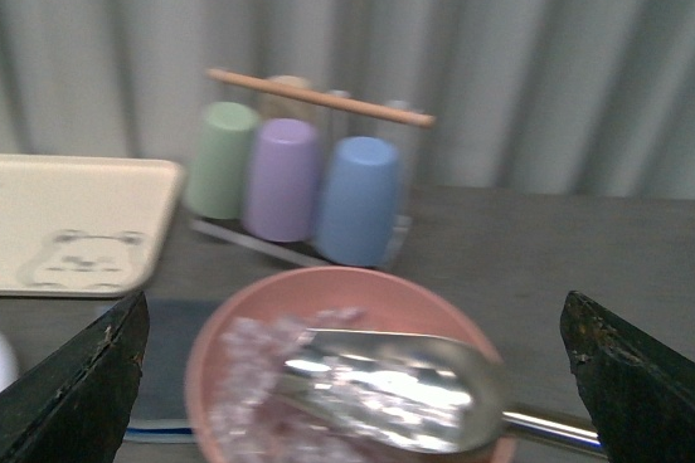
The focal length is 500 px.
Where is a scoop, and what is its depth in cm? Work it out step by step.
Location: (422, 393)
Edges: (437, 453), (448, 338)
Size in the image = √((448 − 437)² + (453 − 338)²) = 116 px
Actual size ≈ 7.3 cm
Depth = focal length × actual size ÷ size in the image = 500 × 7.3 ÷ 116 = 31.5 cm
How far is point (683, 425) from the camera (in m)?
0.072
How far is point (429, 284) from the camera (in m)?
0.545
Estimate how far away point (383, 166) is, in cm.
43.7
